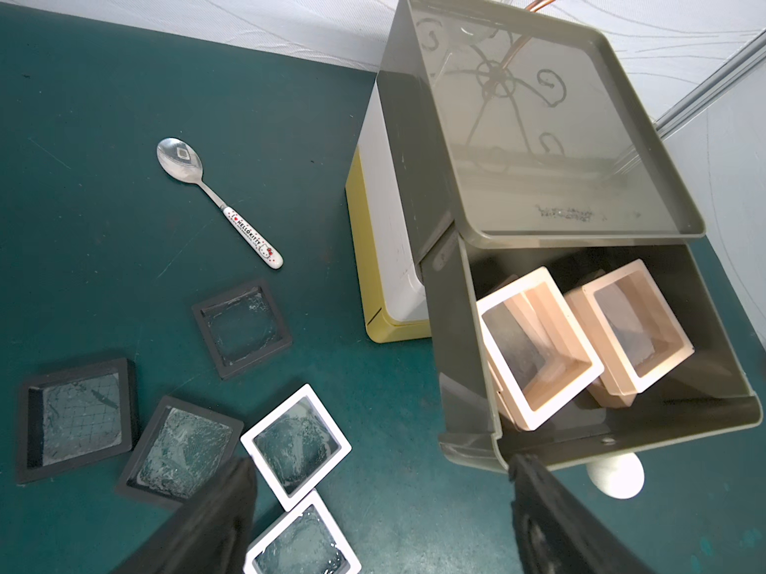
lateral offset of the spoon located at (216, 199) from the gripper fingers, in mm? Answer in a sentence.
=> I need to move sideways to line up with the spoon located at (216, 199), and the move is 177 mm left.
How far ahead of the fingertips, in the direction they point, is the spoon located at (216, 199), in mm? Answer in a sentence.
=> The gripper's remaining advance to be level with the spoon located at (216, 199) is 295 mm.
